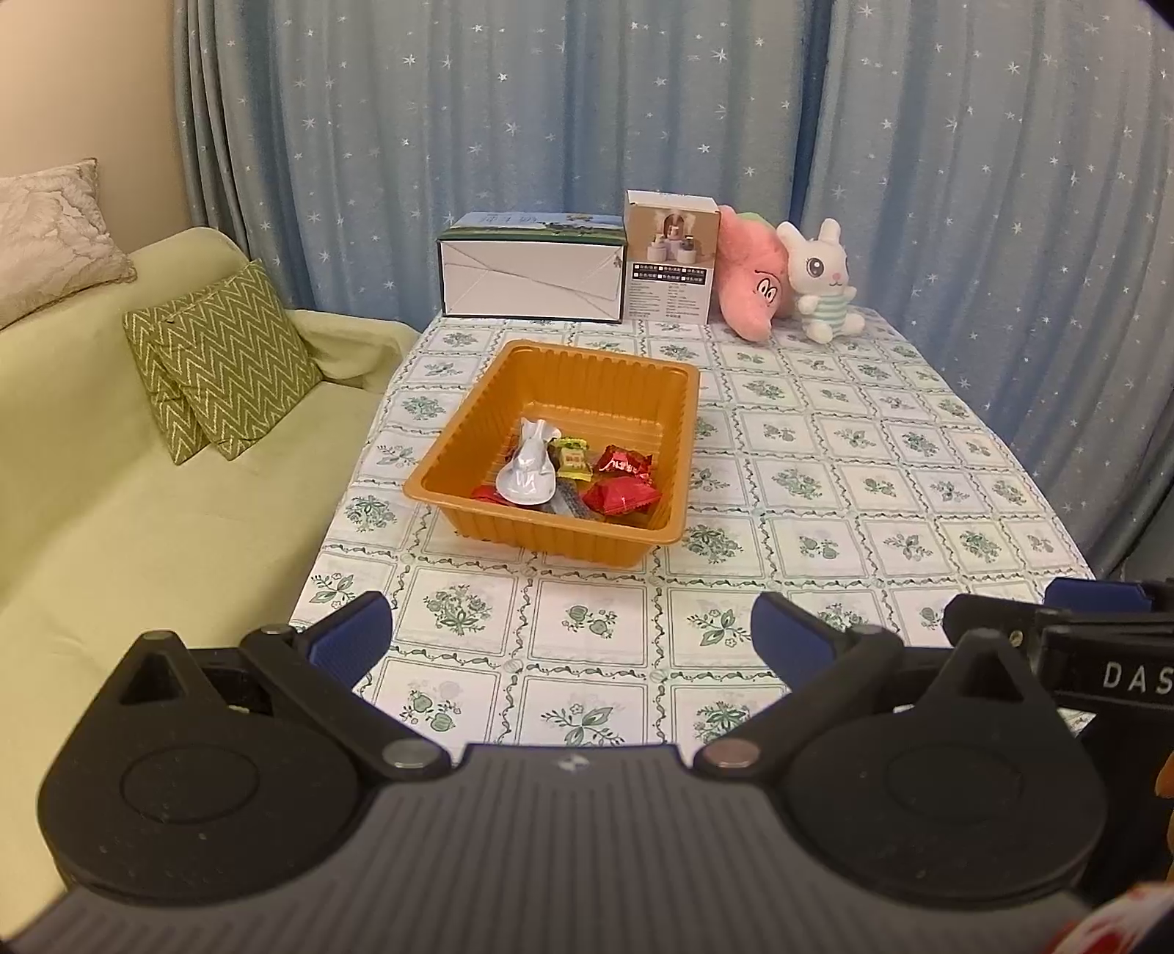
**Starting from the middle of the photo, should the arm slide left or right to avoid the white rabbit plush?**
left

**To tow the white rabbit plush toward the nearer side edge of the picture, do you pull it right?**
yes

